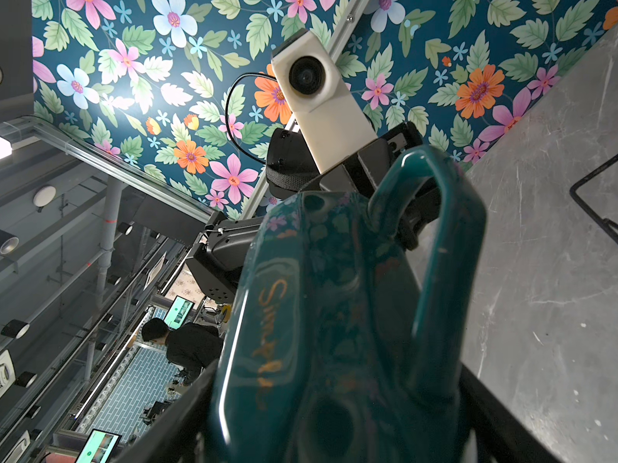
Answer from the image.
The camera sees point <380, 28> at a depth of 20 in.
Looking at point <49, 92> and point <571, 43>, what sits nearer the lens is point <571, 43>.
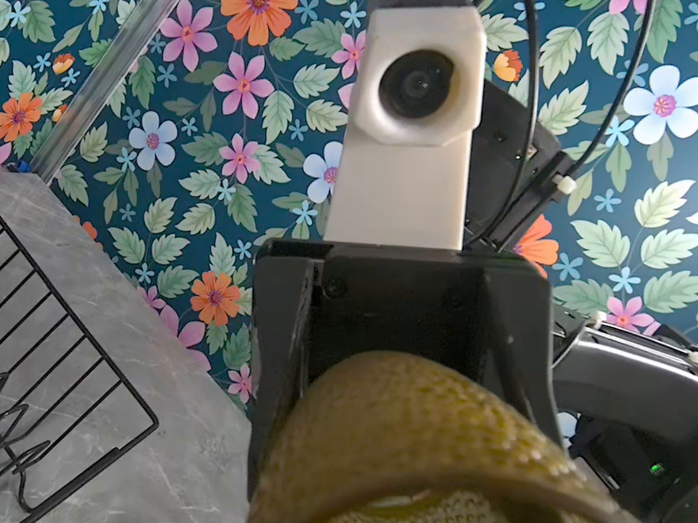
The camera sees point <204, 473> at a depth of 24 in.
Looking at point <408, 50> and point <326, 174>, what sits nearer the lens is point <408, 50>.
